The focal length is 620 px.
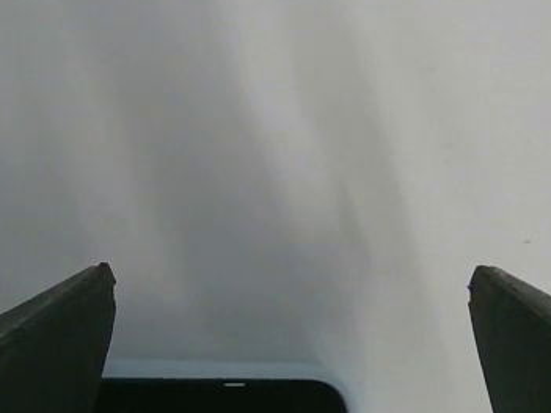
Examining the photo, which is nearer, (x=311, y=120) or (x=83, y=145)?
(x=83, y=145)

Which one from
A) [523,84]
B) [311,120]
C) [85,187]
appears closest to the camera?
[85,187]

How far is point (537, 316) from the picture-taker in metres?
0.11

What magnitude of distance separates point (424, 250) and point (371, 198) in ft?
0.08

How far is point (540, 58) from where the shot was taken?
0.713 ft

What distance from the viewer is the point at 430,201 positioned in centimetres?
19.6

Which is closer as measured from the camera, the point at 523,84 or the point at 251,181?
the point at 251,181

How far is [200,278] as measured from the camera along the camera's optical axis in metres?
0.17

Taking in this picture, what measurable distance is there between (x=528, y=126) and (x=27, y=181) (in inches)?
6.40

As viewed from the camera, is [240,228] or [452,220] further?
[452,220]

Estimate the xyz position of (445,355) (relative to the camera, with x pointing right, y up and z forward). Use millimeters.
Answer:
(53, -47, 191)

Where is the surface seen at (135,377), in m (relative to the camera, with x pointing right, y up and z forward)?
(-0.036, -0.044, 0.159)

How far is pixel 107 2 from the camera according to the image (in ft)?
0.56

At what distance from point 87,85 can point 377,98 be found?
0.287 feet

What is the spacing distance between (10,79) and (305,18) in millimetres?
87

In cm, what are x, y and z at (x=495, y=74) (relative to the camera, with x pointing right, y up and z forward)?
(7.6, 4.6, 21.0)

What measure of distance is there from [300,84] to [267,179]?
3.2 cm

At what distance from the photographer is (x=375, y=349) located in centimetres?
18.3

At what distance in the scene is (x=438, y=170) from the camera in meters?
0.20

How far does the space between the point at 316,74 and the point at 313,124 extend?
0.052 ft

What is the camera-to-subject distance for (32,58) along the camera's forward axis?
16.3cm

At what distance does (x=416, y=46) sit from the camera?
20.1 centimetres

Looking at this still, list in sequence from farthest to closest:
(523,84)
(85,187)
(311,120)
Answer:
(523,84), (311,120), (85,187)
